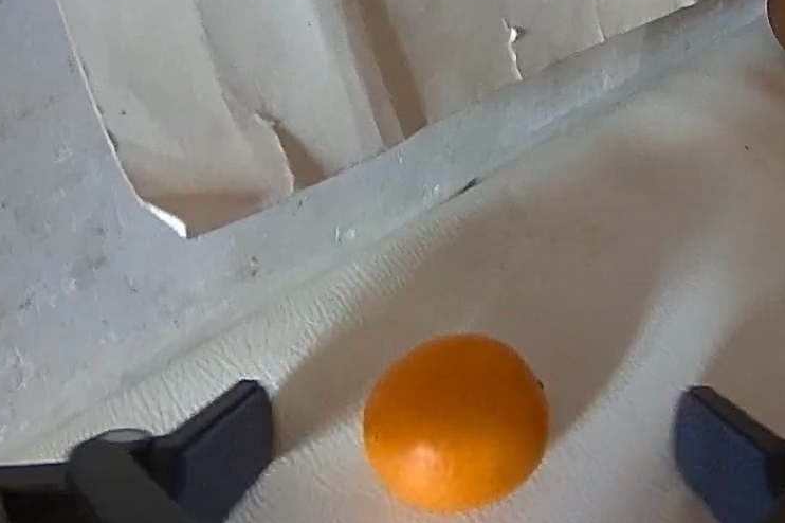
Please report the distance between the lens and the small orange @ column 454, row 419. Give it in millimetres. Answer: 135 mm from the camera.
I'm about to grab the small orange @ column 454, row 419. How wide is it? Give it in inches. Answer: Maybe 1.4 in.
